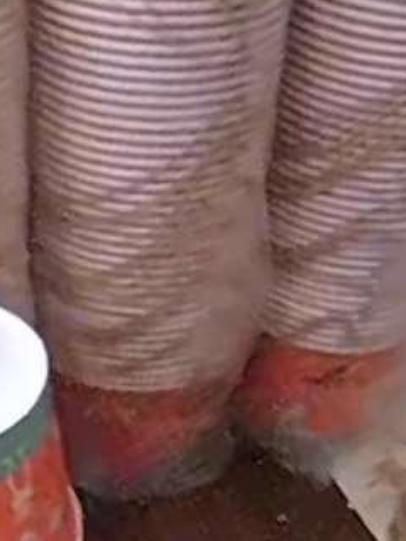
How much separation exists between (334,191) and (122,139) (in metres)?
0.171

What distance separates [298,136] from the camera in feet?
2.215

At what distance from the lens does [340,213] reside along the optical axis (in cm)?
69.7

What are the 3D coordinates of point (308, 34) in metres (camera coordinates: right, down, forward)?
(0.066, -0.147, 0.636)

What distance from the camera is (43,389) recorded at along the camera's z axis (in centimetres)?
50.6

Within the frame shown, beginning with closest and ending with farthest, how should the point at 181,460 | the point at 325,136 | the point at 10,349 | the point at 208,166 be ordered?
the point at 10,349
the point at 208,166
the point at 325,136
the point at 181,460

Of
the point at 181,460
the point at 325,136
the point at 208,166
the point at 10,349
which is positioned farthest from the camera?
the point at 181,460

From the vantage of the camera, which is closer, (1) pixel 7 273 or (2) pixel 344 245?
(1) pixel 7 273

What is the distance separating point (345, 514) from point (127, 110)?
40.4 cm

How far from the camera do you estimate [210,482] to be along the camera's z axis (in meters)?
0.763

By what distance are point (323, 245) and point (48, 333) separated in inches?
8.11

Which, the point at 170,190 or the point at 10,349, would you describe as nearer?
the point at 10,349

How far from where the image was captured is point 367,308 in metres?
0.734

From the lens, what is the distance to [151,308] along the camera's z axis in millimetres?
657

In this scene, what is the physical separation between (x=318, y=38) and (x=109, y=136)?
15.0 centimetres

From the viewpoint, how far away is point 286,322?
754 millimetres

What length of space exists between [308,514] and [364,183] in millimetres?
276

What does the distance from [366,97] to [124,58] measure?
0.172m

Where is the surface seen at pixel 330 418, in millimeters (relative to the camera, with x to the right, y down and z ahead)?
(106, 124, 827)

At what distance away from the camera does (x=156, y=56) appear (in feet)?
1.811

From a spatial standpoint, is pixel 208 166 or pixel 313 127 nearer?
pixel 208 166

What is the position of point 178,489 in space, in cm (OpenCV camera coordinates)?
(-1.9, 16.9, 75.1)

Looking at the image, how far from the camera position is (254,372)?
78.9cm
